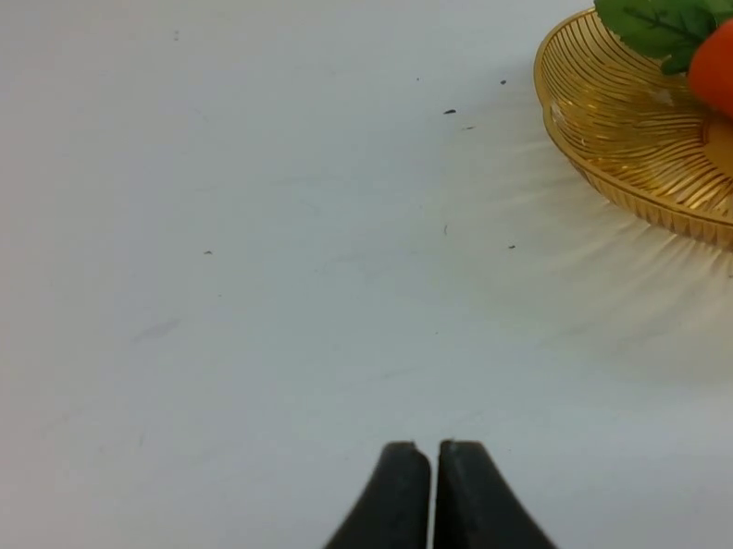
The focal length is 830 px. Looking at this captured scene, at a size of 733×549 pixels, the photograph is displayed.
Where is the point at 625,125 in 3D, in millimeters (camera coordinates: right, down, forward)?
(120, -69, 383)

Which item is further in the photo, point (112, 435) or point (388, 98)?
point (388, 98)

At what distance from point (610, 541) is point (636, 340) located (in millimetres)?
83

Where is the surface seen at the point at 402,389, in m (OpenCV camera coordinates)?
(0.013, 0.041, 0.296)

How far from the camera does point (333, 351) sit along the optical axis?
31.6cm

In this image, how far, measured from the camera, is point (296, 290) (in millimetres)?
347

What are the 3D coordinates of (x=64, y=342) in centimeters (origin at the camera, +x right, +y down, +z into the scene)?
(-12.1, 2.8, 34.5)

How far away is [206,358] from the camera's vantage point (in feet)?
1.064

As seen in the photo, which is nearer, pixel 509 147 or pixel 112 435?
pixel 112 435

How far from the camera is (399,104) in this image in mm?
451

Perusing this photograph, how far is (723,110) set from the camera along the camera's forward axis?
368 mm

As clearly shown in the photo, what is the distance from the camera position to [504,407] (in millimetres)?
281

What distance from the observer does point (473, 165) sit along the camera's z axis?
39.7 centimetres

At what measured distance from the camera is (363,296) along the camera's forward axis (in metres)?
0.338

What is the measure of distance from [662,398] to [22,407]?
232 mm

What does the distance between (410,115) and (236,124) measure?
9.6cm

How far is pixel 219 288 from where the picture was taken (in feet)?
1.165

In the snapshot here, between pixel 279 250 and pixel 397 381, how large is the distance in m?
0.098

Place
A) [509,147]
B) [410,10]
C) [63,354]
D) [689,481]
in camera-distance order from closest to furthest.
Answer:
[689,481] < [63,354] < [509,147] < [410,10]

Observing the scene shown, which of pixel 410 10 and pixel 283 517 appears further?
pixel 410 10

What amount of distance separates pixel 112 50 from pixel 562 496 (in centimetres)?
44.0

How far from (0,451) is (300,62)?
293mm

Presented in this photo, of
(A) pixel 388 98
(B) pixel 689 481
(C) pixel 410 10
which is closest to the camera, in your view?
(B) pixel 689 481
